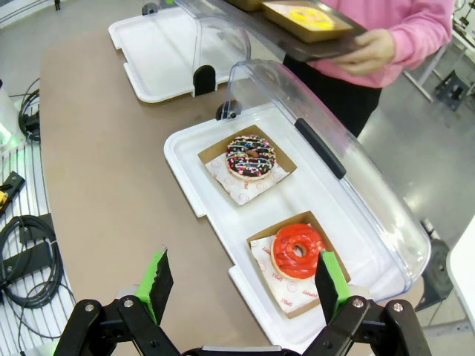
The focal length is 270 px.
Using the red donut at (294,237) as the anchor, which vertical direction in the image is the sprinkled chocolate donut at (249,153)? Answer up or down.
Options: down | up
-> up
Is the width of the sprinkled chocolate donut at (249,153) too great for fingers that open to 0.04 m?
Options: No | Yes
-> Yes
